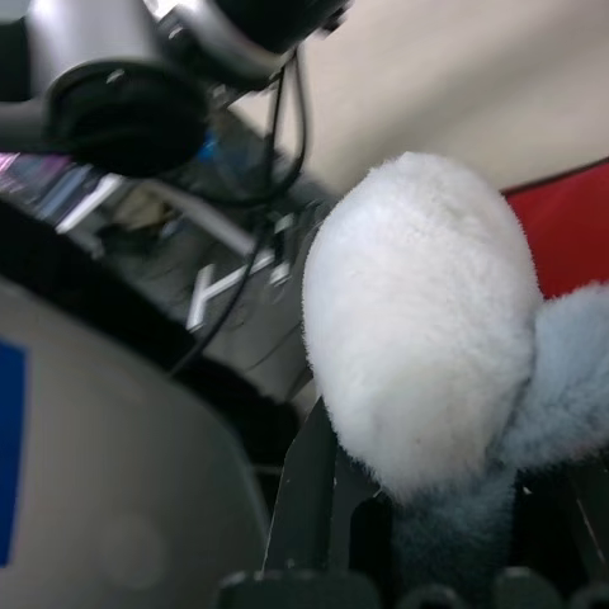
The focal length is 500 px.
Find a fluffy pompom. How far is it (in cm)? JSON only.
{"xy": [421, 317], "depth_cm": 6.1}
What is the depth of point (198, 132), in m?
0.23
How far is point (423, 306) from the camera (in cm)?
6.1
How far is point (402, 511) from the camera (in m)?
0.06
